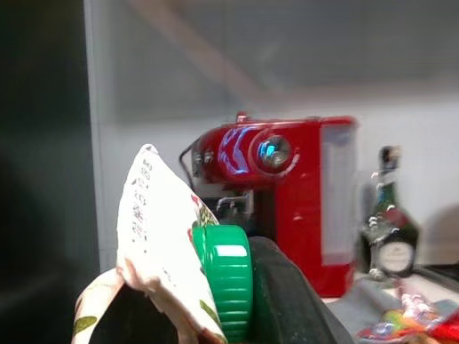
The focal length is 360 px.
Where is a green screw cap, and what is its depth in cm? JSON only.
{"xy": [223, 246], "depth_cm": 7.7}
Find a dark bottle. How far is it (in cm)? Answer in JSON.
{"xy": [392, 233], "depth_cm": 60.7}
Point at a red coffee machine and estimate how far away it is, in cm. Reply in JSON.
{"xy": [276, 178], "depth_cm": 50.9}
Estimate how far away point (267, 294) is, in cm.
6.6
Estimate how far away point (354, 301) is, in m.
0.479
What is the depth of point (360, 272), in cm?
63.4
